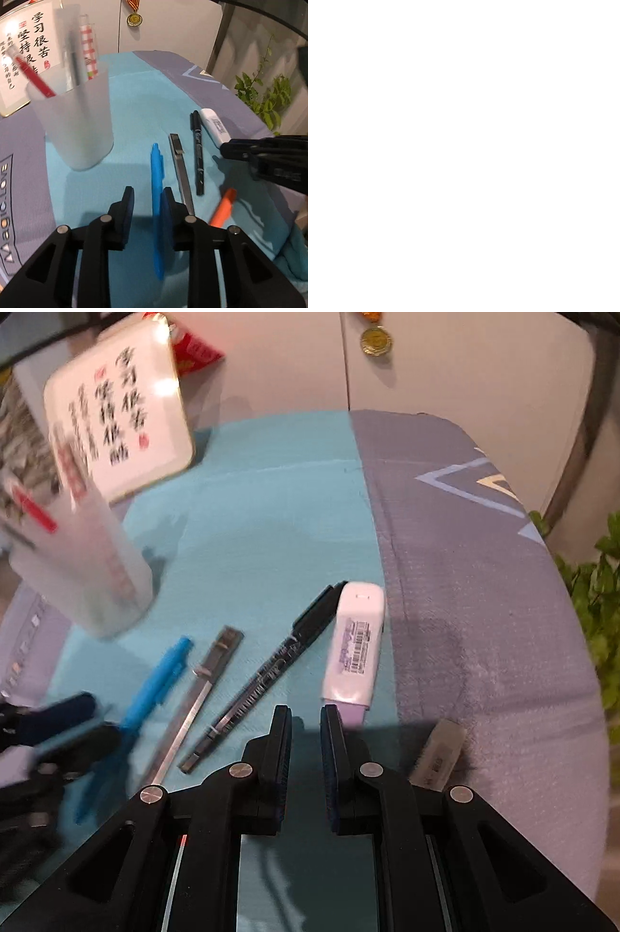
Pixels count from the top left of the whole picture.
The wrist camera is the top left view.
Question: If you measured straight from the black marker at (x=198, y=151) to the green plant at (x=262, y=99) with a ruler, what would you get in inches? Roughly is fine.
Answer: About 25 inches

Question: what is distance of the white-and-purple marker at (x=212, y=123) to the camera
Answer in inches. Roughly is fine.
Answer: About 8 inches

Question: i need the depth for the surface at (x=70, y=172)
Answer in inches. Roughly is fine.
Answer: About 6 inches

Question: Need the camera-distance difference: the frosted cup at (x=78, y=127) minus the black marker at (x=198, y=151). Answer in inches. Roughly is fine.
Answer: About -3 inches

